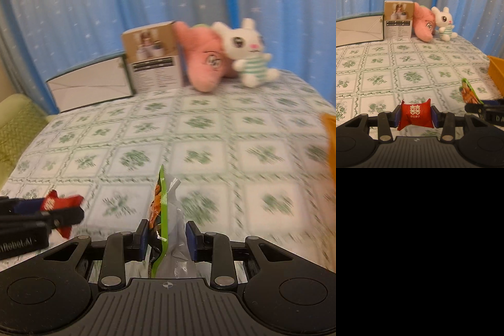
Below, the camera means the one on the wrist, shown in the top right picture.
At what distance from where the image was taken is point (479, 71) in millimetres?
370

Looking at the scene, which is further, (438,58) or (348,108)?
(438,58)

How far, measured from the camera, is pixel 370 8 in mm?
578

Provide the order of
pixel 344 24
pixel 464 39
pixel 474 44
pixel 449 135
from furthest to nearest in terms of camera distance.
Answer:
pixel 474 44, pixel 464 39, pixel 344 24, pixel 449 135

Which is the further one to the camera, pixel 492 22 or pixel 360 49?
pixel 492 22

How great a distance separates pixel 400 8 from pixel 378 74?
31.3 centimetres

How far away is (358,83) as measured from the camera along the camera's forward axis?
247 mm

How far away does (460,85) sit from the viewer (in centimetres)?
29.8

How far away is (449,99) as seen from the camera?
0.258 meters

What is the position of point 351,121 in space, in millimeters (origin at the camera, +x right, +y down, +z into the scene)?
(-58, 33, 74)

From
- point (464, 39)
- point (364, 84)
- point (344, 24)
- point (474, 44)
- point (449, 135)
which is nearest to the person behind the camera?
point (449, 135)

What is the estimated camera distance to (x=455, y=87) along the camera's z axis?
28.9 cm

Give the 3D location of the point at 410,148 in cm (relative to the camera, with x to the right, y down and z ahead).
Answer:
(-0.5, 3.6, 5.2)

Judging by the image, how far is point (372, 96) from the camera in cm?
23.0

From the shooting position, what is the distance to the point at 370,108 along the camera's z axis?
0.678 ft

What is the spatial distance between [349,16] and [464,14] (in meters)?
0.785

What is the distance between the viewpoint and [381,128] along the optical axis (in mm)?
71

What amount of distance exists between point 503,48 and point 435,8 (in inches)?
36.21

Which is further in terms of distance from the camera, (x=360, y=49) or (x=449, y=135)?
(x=360, y=49)

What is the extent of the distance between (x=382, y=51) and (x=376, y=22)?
5.58 inches

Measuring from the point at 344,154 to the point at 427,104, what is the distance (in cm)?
12.0

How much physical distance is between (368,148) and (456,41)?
2.035 ft

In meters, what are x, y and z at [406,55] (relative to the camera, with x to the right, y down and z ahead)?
(-0.046, -0.099, 0.362)
